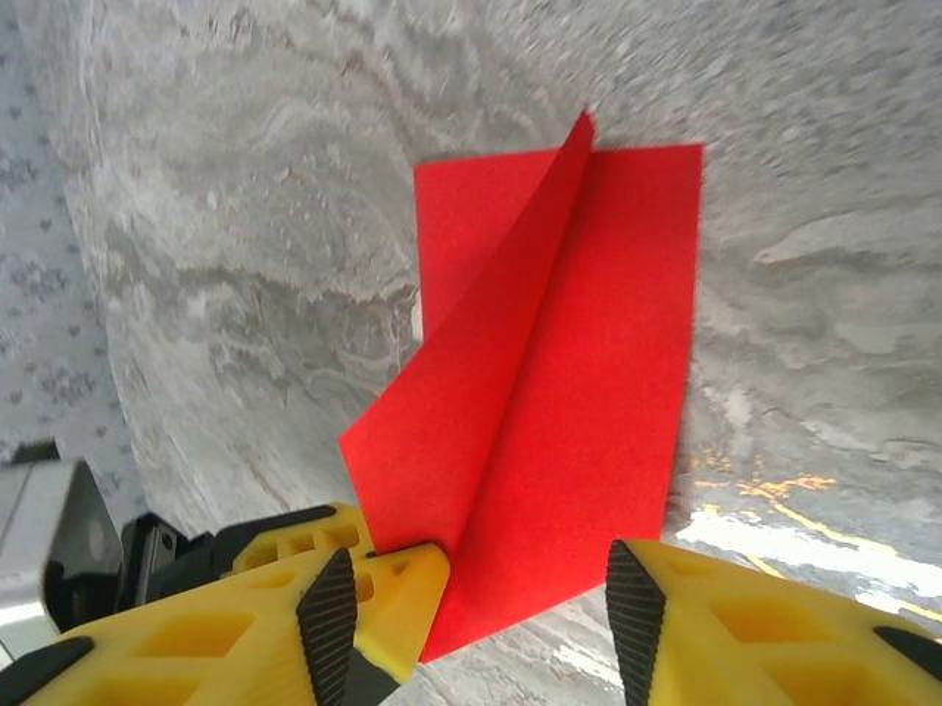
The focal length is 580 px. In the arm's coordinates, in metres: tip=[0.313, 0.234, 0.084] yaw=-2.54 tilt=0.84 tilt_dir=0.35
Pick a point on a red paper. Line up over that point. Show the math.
Red paper: pixel (515, 449)
Going straight down, the gripper lands at: (686, 448)
Gap right in the picture ≈ -0.047 m
Gap up in the picture ≈ -0.012 m
Picture right, in the arm's axes = (cos(yaw), sin(yaw)) = (cos(-2.54), sin(-2.54)) = (-0.824, -0.566)
Picture up, in the arm's axes = (-sin(yaw), cos(yaw)) = (0.566, -0.824)
Move = gap right × picture right + gap up × picture up = -0.047 × (-0.824, -0.566) + (-0.012) × (0.566, -0.824) = (0.032, 0.036) m
New position = tip + move = (0.313, 0.234) + (0.032, 0.036) = (0.345, 0.270) m
Length of the move = √(0.032² + 0.036²) = 0.048 m
Already lined up (within 0.02 m)? 0.048 ≥ 0.02, so no
